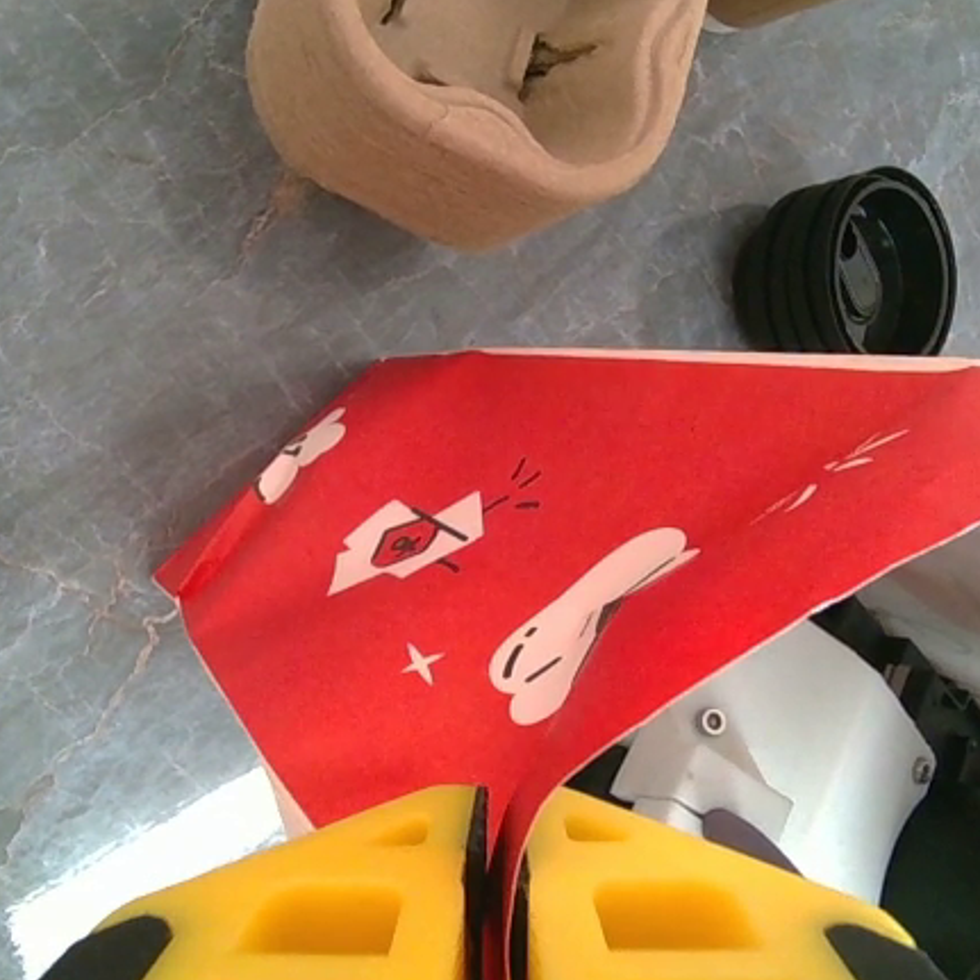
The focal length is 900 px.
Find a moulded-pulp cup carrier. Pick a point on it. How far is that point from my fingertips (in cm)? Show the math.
Where the fingertips would meet: at (493, 824), depth ≈ 9.4 cm
Moulded-pulp cup carrier: at (471, 105), depth ≈ 21.6 cm
Ahead = object depth - fingertip depth = 21.6 - 9.4 = 12.2 cm
Right of the fingertips ≈ -0.4 cm
Down from the fingertips ≈ -12.9 cm
Total distance = √(ahead² + right² + down²) = √(12.2² + (-0.4)² + (-12.9)²) = 17.8 cm
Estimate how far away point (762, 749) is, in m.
0.166
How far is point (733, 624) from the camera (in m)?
0.085
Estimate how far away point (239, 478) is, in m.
0.300
